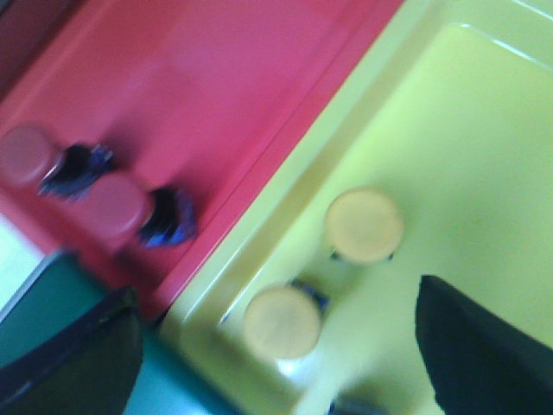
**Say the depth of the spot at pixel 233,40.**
0.327 m from the camera.

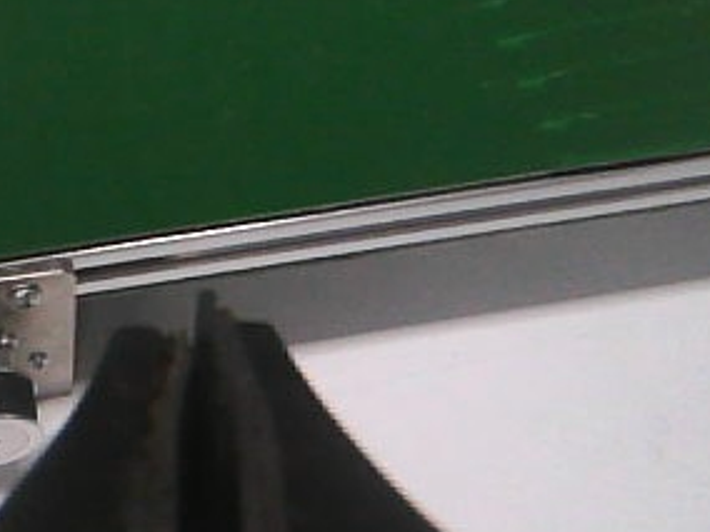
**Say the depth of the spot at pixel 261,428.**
0.100 m from the camera.

